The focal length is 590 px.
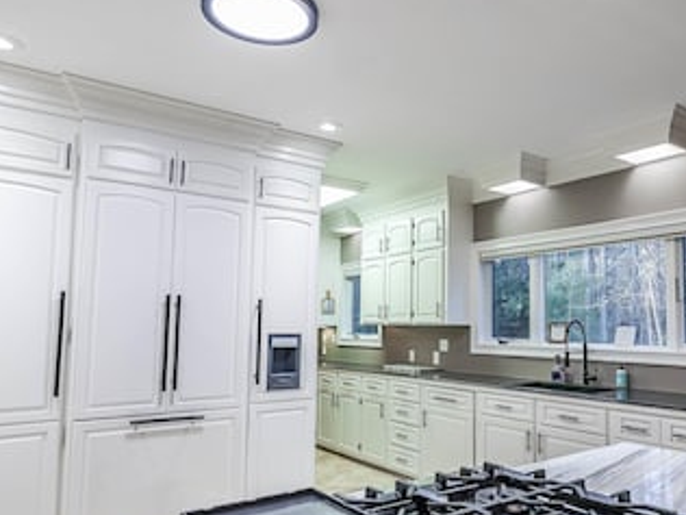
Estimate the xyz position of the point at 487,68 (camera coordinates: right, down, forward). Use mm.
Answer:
(723, -919, 2817)

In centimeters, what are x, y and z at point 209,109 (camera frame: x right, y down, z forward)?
(-73, -85, 358)

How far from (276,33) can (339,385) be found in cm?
395

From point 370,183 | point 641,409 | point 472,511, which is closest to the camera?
point 472,511

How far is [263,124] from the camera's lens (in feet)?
12.2

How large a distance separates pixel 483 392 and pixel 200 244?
6.92 feet

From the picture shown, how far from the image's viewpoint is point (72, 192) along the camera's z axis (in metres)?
3.30

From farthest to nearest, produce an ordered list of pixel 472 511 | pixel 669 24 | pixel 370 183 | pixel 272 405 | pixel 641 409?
1. pixel 370 183
2. pixel 272 405
3. pixel 641 409
4. pixel 669 24
5. pixel 472 511

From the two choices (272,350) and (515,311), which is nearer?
(272,350)

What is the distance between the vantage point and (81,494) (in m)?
3.13

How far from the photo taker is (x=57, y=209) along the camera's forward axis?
3.25 meters

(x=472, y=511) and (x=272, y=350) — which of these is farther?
(x=272, y=350)

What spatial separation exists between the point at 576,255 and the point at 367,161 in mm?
1739

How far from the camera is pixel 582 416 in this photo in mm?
3232

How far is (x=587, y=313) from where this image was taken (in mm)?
4088

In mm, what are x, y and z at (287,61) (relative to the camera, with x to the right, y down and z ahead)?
(-236, -927, 2902)

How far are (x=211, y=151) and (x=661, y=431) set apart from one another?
2970 millimetres

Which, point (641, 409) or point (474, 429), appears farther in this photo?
point (474, 429)

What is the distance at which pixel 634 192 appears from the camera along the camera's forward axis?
3687 mm

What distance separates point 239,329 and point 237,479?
87 cm

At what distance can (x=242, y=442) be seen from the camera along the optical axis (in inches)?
140

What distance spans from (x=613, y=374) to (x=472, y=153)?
186 cm

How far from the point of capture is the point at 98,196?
10.9 feet
